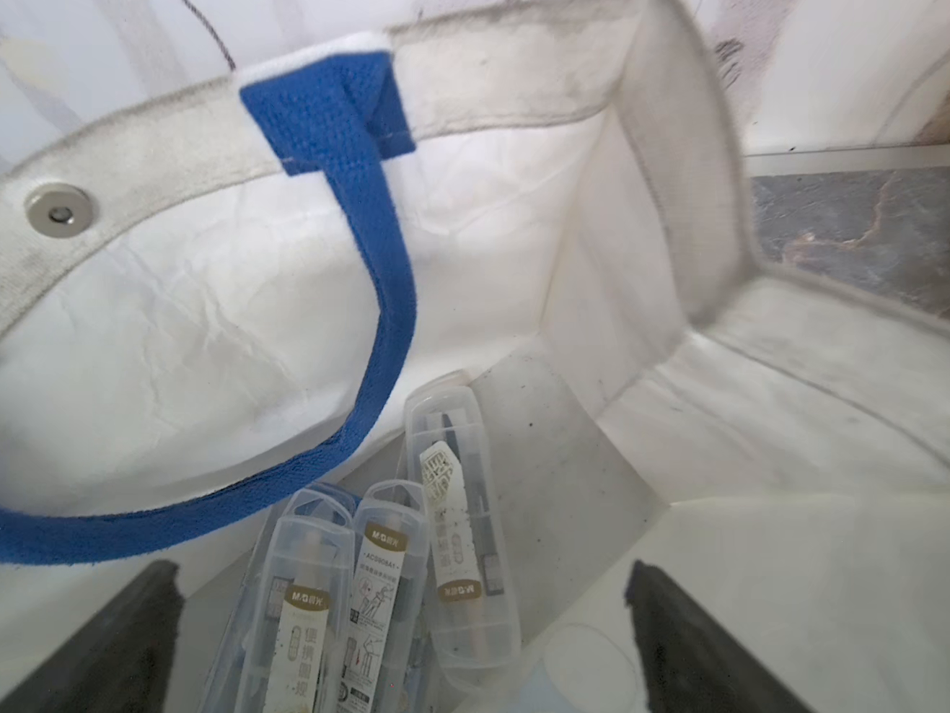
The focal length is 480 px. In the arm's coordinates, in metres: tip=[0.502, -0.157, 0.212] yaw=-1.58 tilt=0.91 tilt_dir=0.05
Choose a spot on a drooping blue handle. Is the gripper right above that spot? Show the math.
Drooping blue handle: pixel (393, 348)
Where the gripper would land: (429, 567)
Gap right in the picture: about -0.011 m
Gap up in the picture: about 0.079 m
Picture right, in the arm's axes = (cos(yaw), sin(yaw)) = (cos(-1.58), sin(-1.58)) = (-0.009, -1.000)
Picture up, in the arm's axes = (-sin(yaw), cos(yaw)) = (1.000, -0.009)
Move = gap right * picture right + gap up * picture up = -0.011 * (-0.009, -1.000) + 0.079 * (1.000, -0.009) = (0.079, 0.010) m
New position = tip + move = (0.502, -0.157) + (0.079, 0.010) = (0.581, -0.147) m
Length of the move = sqrt(0.079^2 + 0.010^2) = 0.080 m
Lined up (within 0.02 m)? 0.080 >= 0.02, so no
